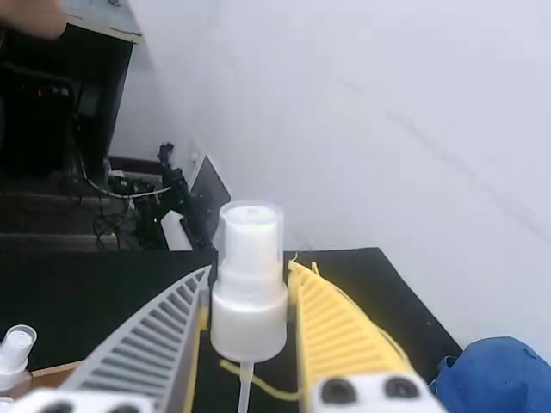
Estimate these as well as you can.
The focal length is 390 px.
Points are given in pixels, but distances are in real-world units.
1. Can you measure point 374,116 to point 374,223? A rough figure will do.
Roughly 9 in
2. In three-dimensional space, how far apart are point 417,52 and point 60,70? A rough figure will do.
Roughly 53 in
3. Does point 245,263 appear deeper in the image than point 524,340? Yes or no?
No
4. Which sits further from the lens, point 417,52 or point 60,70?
Point 60,70
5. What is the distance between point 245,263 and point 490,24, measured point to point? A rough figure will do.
Roughly 28 in
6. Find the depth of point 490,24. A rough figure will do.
Roughly 25 in
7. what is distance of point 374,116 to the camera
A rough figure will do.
Roughly 33 in
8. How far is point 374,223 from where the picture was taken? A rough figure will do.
Roughly 32 in
